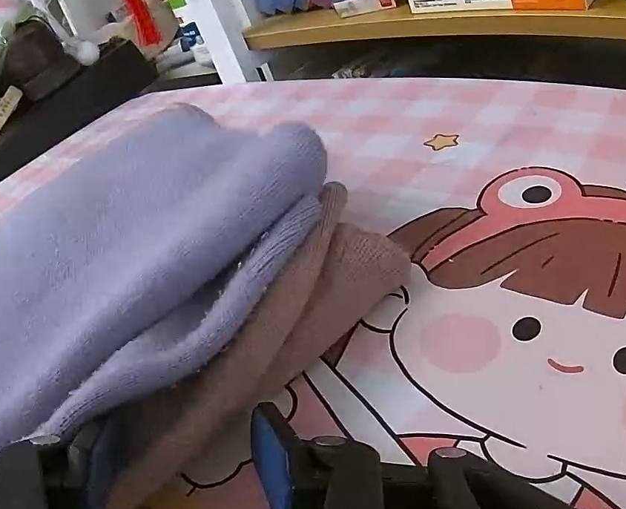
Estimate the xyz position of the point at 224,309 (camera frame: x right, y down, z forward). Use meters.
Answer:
(-0.026, 0.016, 0.159)

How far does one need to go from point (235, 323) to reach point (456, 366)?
0.072 m

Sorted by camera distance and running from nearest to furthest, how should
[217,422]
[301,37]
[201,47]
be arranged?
1. [217,422]
2. [301,37]
3. [201,47]

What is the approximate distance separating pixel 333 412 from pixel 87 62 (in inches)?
25.09

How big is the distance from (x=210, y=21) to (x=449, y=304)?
42.5 cm

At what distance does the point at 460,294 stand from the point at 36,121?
0.584m

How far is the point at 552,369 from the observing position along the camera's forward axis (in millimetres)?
158

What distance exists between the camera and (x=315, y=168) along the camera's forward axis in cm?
19.3

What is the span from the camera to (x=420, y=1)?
1.286 ft

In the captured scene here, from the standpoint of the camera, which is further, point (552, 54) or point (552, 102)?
point (552, 54)

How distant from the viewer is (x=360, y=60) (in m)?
0.526

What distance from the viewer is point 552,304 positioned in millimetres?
179

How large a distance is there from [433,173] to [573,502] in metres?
0.184

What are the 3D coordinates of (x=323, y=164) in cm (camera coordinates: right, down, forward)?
(0.4, -3.2, 19.6)

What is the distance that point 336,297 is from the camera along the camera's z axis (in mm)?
191

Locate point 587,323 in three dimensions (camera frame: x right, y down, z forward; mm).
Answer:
(93, 21, 168)

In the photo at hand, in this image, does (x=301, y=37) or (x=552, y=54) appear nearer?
(x=552, y=54)

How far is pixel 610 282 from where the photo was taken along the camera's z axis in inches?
7.02

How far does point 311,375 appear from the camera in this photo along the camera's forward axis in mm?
186

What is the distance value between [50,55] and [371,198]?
544mm

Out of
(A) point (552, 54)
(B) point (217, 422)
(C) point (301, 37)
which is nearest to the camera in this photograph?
(B) point (217, 422)

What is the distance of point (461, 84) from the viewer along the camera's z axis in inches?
14.33
